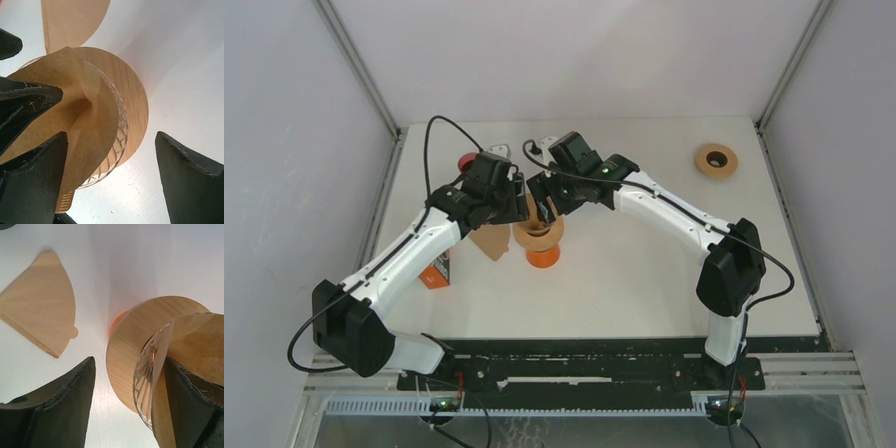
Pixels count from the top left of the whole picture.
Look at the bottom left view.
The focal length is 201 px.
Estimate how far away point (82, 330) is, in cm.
30.7
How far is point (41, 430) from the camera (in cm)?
6.0
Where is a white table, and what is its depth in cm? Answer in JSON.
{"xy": [194, 262], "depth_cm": 32.7}
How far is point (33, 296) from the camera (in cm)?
28.5
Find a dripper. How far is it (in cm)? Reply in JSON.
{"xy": [133, 340], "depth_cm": 17.9}
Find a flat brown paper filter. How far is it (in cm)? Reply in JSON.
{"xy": [38, 301], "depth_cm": 28.7}
